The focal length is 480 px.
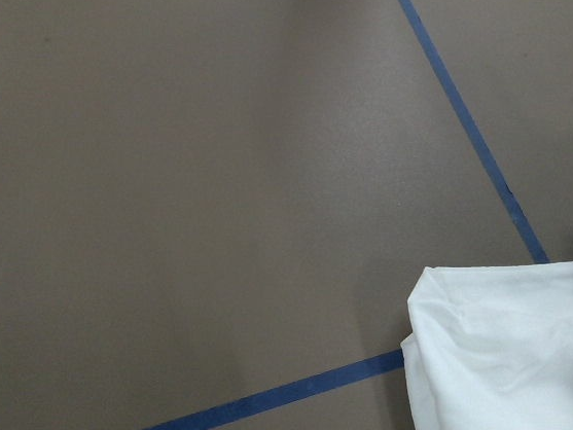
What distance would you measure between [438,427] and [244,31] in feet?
0.983

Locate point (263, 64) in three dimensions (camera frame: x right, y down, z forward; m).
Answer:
(-0.017, -0.111, 0.354)

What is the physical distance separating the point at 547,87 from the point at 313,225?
216 millimetres

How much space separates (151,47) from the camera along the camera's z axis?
14.04 inches

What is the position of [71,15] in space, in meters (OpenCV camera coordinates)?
(-0.162, -0.150, 0.365)

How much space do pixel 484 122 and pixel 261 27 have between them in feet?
0.594

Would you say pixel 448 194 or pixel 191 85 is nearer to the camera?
pixel 448 194

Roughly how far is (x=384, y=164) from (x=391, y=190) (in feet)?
0.068

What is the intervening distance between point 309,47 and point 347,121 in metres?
0.070

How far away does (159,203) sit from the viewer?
30.6cm

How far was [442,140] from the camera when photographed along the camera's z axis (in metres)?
0.335

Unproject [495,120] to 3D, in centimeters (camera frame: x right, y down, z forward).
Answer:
(15.2, -6.8, 34.4)

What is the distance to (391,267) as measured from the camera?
0.968 ft

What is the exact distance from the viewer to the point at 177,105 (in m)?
0.336

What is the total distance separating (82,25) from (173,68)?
0.080 meters

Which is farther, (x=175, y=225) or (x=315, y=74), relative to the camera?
(x=315, y=74)

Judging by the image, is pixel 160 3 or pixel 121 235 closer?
pixel 121 235

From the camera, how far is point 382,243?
301mm

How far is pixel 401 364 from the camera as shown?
0.272 metres

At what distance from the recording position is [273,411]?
0.259 metres

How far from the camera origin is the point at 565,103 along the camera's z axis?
354 millimetres

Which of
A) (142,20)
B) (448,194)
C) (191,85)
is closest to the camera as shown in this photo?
(448,194)

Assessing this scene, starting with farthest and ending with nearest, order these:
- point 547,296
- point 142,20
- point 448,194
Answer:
1. point 142,20
2. point 448,194
3. point 547,296
